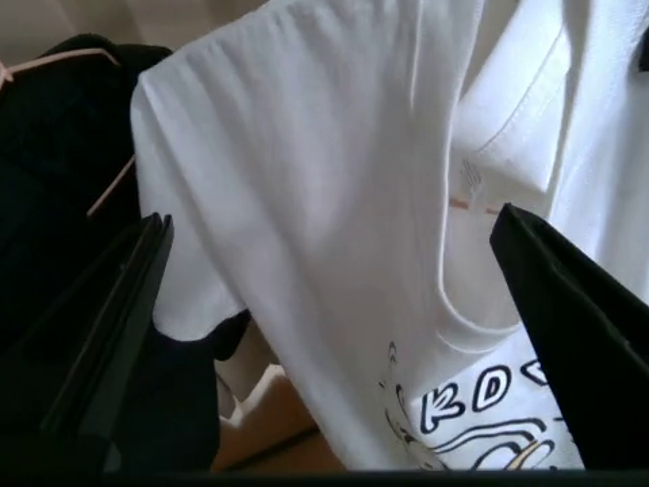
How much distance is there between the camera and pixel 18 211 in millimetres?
311

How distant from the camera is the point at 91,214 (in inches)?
14.23

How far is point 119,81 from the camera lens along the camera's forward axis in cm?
40.7

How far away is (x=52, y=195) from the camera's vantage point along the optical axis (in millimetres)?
326

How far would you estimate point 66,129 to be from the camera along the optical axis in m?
0.381

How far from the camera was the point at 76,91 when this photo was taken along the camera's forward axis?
1.261ft
